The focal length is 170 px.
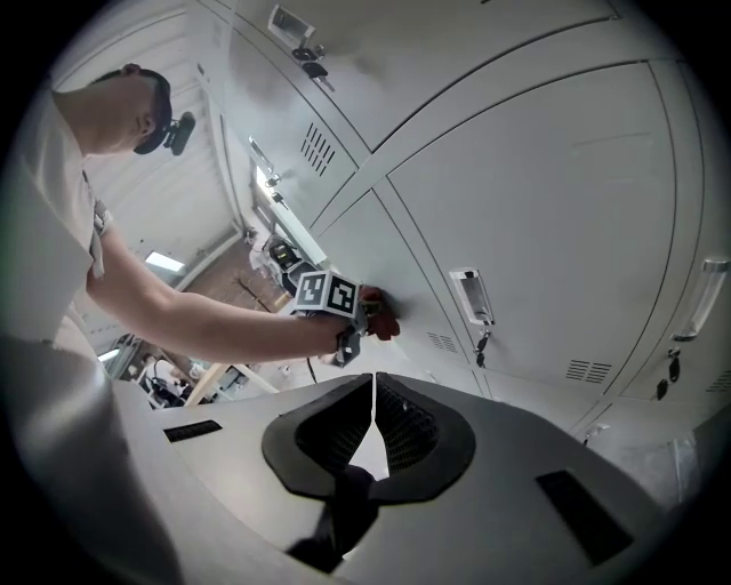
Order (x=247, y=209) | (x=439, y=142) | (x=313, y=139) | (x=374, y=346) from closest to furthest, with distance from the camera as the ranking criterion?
(x=439, y=142) < (x=313, y=139) < (x=374, y=346) < (x=247, y=209)

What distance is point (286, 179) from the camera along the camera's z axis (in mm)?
305

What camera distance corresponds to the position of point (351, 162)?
187 mm

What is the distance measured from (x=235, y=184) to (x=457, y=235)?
332.3cm

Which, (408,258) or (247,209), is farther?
(247,209)

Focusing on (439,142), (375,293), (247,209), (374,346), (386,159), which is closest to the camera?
(439,142)

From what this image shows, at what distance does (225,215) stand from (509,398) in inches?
174.27

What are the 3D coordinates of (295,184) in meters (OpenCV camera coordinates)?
(-0.147, -0.210, 0.295)

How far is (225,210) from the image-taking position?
8.617 ft

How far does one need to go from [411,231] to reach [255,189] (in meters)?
3.33

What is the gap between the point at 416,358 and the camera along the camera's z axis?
0.55 metres

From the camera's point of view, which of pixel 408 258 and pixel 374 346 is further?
pixel 374 346

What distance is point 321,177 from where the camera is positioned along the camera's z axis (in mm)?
239

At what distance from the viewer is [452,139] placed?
10.7 centimetres

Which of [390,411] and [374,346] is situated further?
[374,346]

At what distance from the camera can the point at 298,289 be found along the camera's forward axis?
0.27 meters

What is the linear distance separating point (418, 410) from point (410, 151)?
0.20 metres

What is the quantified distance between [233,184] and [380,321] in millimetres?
3215

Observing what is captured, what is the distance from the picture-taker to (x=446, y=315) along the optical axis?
281 millimetres

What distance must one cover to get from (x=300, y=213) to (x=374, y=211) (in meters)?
0.23

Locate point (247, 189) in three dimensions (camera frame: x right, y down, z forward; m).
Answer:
(-2.103, -1.750, 2.360)

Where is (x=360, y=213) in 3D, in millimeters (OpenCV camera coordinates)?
(-14, -115, 244)

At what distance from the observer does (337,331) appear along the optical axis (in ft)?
0.91
